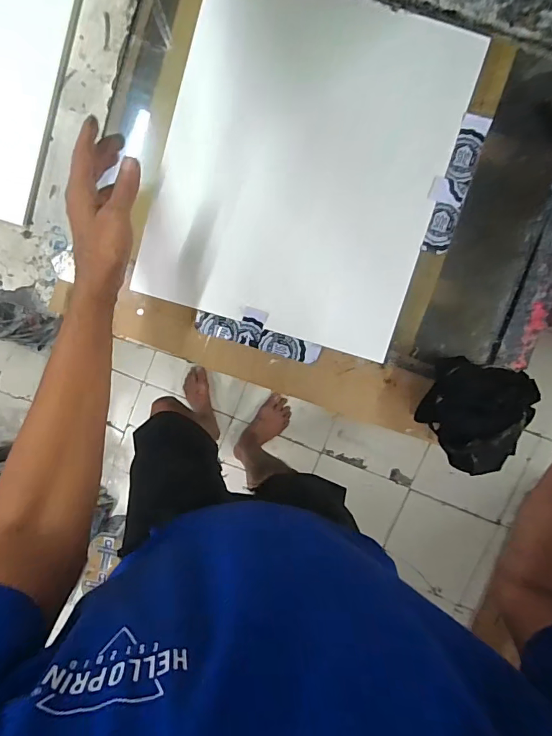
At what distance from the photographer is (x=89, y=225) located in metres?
0.387

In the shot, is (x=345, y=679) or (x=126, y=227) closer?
(x=345, y=679)

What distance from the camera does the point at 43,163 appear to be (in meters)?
0.506

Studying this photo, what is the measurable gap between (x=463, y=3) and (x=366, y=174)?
0.468 m

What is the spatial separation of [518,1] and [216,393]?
1.282 m

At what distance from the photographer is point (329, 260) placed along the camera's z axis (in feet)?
1.796

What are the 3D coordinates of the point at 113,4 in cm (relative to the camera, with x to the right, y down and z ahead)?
(-19.2, -42.3, 49.3)

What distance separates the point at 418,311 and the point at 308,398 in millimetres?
184

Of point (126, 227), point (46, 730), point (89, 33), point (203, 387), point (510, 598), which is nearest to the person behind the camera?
point (46, 730)

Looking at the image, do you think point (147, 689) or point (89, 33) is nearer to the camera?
point (147, 689)

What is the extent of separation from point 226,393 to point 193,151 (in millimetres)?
920

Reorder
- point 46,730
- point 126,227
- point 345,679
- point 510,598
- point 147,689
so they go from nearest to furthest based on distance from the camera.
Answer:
point 46,730 < point 147,689 < point 345,679 < point 510,598 < point 126,227

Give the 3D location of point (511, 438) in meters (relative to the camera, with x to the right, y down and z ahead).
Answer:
(0.241, 0.074, 0.474)

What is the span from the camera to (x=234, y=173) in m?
0.514

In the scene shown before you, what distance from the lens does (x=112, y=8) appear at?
494 mm

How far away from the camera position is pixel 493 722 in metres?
0.230

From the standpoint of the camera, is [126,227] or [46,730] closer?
[46,730]

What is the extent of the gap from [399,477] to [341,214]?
105.2cm

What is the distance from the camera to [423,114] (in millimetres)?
519

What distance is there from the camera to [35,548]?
0.310m

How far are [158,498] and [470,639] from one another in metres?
0.421

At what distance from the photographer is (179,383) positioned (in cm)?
133.3

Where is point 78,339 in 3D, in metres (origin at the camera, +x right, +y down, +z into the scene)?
(-0.177, -0.026, 0.370)
